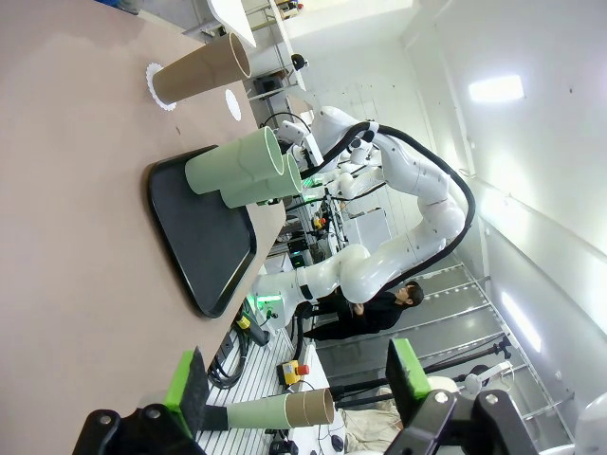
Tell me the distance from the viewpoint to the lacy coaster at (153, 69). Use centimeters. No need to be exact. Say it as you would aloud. Fifty-three centimetres.
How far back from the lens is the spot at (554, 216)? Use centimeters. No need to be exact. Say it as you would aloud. Two hundred forty-six centimetres.
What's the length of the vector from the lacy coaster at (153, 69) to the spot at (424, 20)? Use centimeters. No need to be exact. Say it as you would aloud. Four hundred forty-one centimetres.
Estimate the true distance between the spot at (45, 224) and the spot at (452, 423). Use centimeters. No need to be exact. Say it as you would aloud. Thirty-five centimetres.
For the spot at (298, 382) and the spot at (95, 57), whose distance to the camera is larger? The spot at (298, 382).
